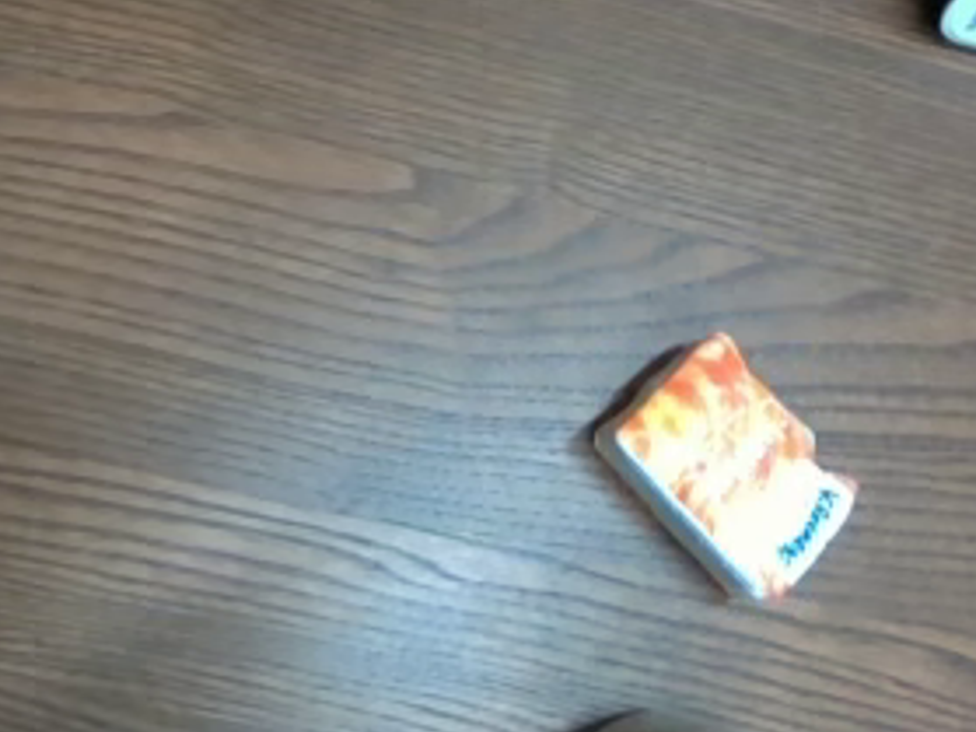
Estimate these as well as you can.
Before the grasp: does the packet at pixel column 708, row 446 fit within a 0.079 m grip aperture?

yes

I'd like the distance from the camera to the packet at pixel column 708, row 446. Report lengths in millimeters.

364 mm

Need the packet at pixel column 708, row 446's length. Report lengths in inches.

3.1 in

